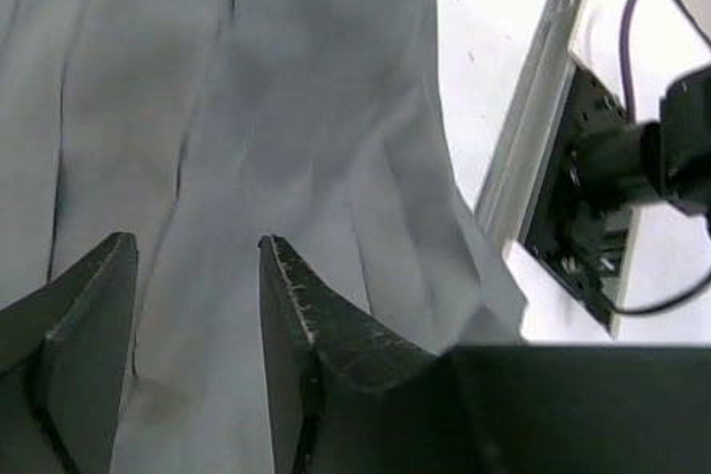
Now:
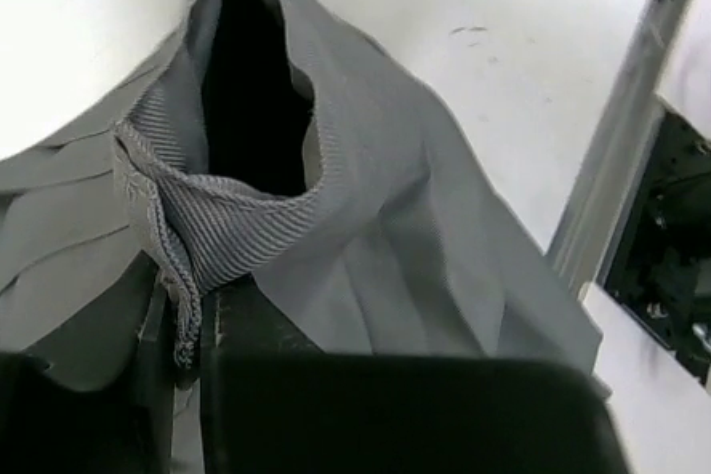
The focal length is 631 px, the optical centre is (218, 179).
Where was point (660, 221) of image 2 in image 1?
[574, 177]
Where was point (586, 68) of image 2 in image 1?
[507, 24]
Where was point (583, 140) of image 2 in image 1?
[505, 97]
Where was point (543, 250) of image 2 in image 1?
[471, 208]
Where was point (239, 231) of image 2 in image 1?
moved
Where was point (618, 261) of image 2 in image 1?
[537, 218]
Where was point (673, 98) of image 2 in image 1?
[584, 54]
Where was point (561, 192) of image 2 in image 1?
[484, 152]
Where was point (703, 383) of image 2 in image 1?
[608, 329]
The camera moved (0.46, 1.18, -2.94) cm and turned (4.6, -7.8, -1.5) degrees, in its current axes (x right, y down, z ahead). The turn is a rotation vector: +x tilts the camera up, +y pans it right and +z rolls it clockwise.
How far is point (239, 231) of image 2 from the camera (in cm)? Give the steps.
Match in image 1: it moved, so can't triangulate
Depth ≈ 10.8 cm
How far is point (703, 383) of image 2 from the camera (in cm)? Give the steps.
Match in image 1: (608, 329)
Lens distortion: too large to triangulate
Depth ≈ 45.8 cm
